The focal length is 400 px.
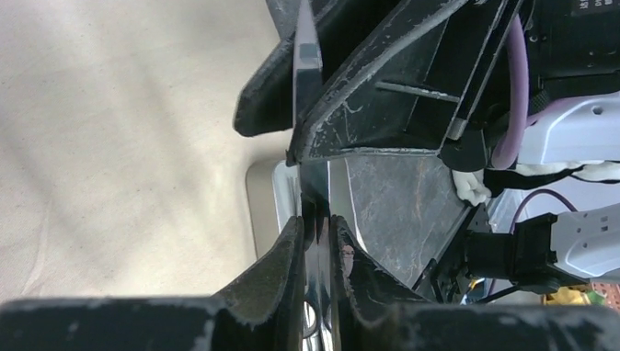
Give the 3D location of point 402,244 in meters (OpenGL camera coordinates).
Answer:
(0.105, -0.079, -0.448)

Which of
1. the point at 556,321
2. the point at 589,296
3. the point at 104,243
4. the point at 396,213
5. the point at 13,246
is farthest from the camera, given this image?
the point at 589,296

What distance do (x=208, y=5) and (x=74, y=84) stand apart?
111 mm

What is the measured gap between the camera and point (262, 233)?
0.956ft

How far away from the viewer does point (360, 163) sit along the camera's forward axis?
15.88 inches

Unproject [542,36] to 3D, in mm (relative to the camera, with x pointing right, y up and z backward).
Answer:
(118, 71, -196)

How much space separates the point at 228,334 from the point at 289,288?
0.050 metres

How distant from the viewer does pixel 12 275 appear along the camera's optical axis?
191 mm

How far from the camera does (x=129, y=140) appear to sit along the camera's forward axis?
0.235 m

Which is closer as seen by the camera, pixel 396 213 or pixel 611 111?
pixel 611 111

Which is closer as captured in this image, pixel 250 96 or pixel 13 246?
pixel 250 96

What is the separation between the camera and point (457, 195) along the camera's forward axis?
22.25 inches

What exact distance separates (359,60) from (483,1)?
0.199ft

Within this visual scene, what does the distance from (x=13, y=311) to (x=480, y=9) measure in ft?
0.508

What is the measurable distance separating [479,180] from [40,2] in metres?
0.528

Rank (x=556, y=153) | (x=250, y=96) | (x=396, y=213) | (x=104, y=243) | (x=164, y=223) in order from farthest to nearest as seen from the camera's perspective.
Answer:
(x=396, y=213), (x=556, y=153), (x=164, y=223), (x=104, y=243), (x=250, y=96)

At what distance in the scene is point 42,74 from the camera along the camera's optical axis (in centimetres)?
20.6

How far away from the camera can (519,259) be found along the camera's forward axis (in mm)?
478

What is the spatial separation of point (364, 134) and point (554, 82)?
0.156 metres

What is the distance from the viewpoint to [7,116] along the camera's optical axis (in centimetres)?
19.4

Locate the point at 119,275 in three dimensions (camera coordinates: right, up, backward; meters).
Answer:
(-0.107, -0.056, -0.226)

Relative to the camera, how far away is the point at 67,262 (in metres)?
0.208
